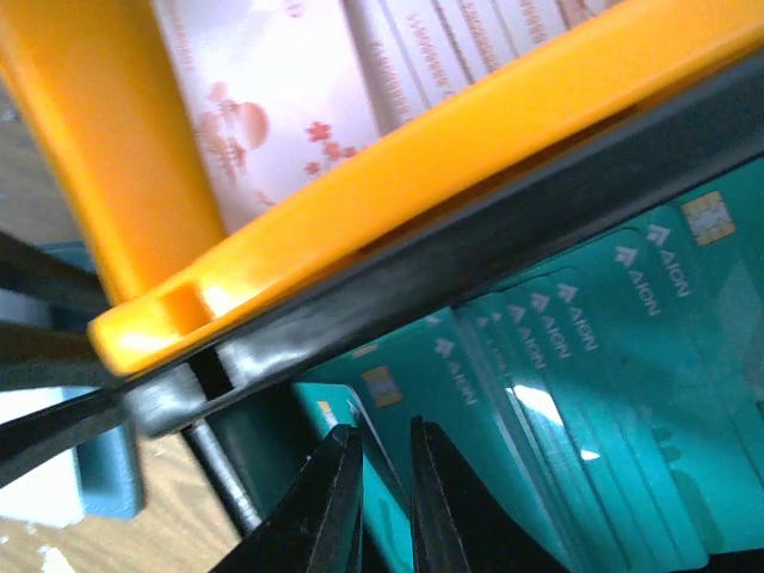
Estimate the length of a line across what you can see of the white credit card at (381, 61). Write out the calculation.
Physical size ≈ 1.1 cm
Edge pixels: (364, 67), (406, 53)
Size in pixels = √((406 - 364)² + (67 - 53)²) = 44 px
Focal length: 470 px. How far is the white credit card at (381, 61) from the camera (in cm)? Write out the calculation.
Distance from the camera = focal length · physical size / size in pixels = 470 · 1.1 / 44 = 11.8 cm
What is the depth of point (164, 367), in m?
0.070
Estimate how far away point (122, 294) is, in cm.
10.2
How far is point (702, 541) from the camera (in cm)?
11.3
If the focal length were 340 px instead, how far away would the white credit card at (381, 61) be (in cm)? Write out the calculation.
Distance from the camera = focal length · physical size / size in pixels = 340 · 1.1 / 44 = 8.5 cm
